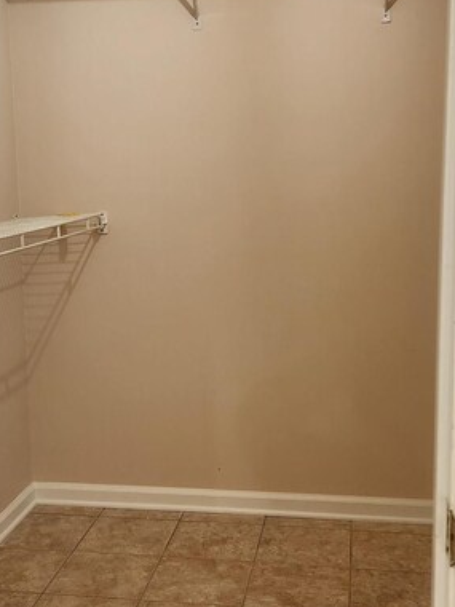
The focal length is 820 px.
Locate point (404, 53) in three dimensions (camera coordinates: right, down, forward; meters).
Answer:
(0.59, -0.84, 2.80)

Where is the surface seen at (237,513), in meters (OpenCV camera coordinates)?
(0.03, 0.80, 3.13)

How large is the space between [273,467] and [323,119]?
1.28m

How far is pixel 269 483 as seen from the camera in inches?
123

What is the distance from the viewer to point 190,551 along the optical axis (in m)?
2.83

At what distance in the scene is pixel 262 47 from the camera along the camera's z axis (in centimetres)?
286

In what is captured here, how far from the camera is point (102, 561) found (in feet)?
9.10

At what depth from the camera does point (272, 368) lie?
120 inches

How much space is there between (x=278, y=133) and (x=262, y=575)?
1493 millimetres

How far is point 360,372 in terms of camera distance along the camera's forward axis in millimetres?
3000

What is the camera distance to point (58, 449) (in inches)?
126

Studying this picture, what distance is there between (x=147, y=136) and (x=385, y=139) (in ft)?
2.75

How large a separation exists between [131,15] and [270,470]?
68.4 inches

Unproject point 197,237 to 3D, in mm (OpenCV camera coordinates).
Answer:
(-113, -241, 2995)

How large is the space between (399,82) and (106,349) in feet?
4.67

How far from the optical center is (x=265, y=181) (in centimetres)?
293

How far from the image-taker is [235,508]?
124 inches

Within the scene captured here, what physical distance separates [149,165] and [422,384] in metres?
1.26
